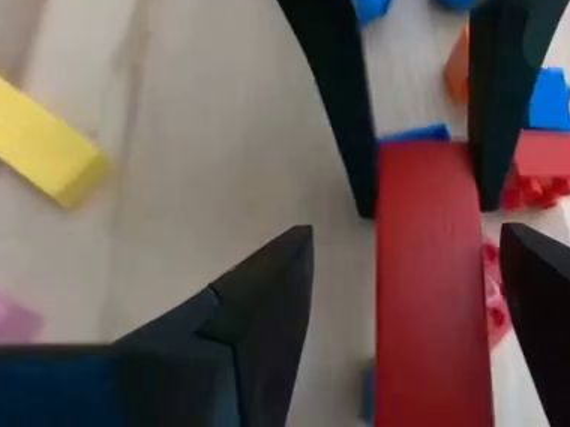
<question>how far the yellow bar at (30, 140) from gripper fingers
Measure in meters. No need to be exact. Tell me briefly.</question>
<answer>Measured at the fingertips, my distance to the yellow bar at (30, 140) is 0.15 m.</answer>
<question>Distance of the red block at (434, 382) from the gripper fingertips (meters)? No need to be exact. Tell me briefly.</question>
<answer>From the fingertips, the distance to the red block at (434, 382) comes to 0.03 m.</answer>
